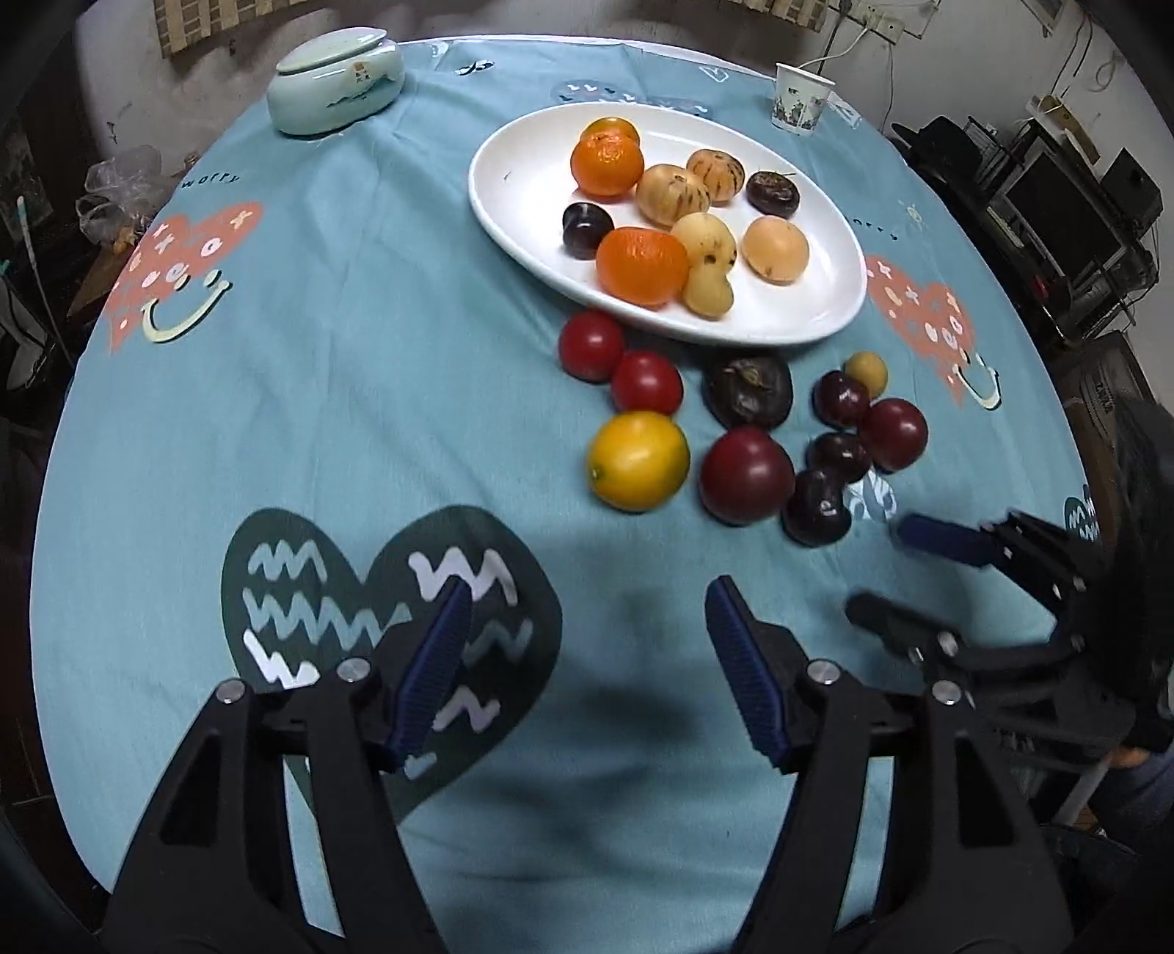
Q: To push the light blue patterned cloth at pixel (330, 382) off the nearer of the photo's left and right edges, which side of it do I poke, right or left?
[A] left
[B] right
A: [B]
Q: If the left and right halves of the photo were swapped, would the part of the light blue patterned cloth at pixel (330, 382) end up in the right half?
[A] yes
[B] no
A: [A]
